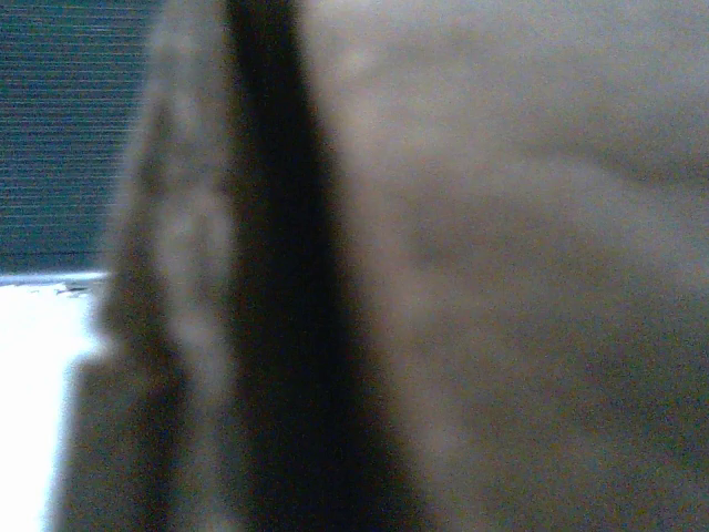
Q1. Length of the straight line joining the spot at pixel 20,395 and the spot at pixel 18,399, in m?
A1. 0.003 m.

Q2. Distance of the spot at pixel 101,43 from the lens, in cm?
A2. 22.9 cm.

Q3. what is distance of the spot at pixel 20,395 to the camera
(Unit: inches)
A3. 11.0 in.

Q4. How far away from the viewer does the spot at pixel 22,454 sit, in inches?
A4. 11.0 in.

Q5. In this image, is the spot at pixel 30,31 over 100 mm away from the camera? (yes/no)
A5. Yes.

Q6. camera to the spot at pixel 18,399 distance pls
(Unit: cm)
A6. 28.0 cm.

